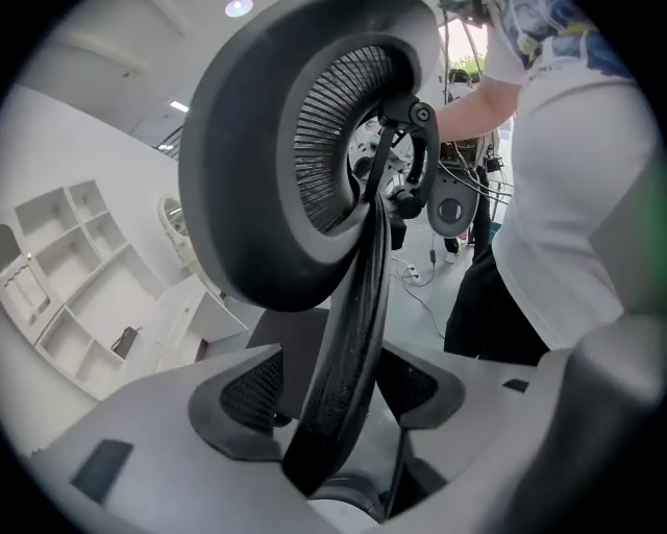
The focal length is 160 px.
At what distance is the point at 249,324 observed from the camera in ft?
4.908

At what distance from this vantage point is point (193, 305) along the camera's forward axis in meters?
0.864

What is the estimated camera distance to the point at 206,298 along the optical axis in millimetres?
1110

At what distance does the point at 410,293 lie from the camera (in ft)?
3.961

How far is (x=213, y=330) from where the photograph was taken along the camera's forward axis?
51.92 inches

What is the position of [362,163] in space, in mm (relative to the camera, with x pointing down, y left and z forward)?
(-250, -71, 337)

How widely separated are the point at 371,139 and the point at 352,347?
1.236ft

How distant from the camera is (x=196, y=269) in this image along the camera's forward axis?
149.2 cm

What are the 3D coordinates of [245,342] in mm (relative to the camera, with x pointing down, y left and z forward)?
(734, 841, 1316)

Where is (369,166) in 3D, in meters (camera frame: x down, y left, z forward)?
(-0.244, -0.089, 0.339)

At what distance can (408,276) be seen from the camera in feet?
4.347

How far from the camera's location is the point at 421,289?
47.03 inches

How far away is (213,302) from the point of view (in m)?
1.150
